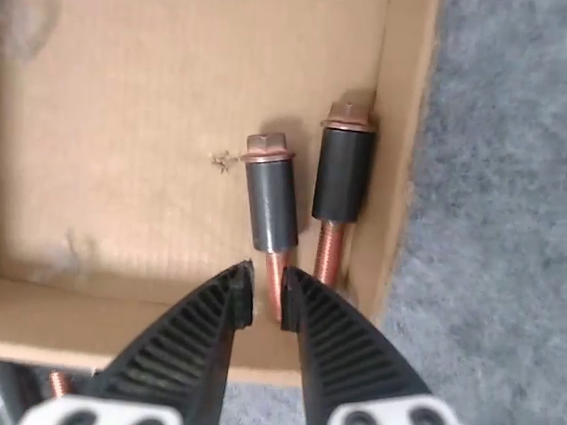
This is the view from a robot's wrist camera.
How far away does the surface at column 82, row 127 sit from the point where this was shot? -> 0.171 m.
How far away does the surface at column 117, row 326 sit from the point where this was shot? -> 0.162 m.
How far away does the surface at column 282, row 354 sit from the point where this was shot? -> 0.153 m.
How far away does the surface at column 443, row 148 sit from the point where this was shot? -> 0.167 m.
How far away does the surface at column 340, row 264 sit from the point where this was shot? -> 0.173 m.
